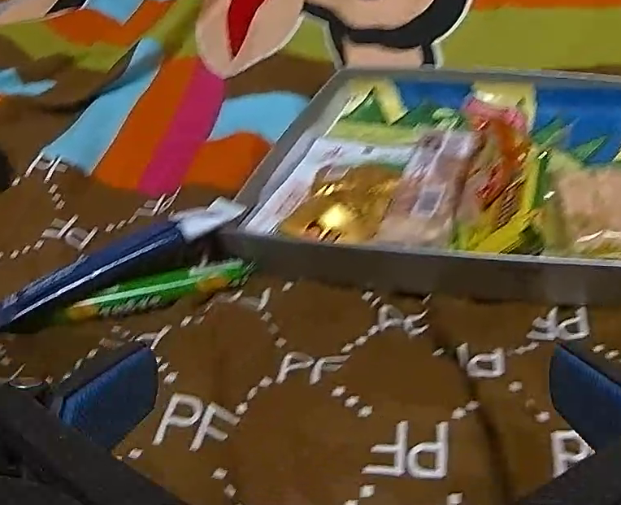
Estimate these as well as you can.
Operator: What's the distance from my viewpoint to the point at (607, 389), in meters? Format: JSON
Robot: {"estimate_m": 0.097}
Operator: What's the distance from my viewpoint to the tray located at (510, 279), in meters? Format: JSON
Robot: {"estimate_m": 0.309}
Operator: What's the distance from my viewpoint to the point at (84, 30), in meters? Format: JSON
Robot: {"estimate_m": 0.677}
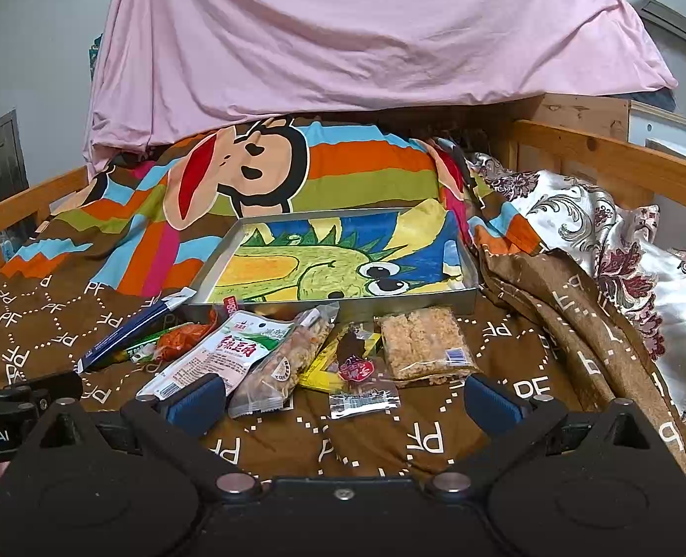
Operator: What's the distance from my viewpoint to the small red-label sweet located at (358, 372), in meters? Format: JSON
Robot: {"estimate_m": 0.300}
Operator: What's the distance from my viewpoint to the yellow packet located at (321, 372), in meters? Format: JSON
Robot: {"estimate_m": 0.319}
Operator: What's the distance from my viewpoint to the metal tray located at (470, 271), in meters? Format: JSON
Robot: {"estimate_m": 0.415}
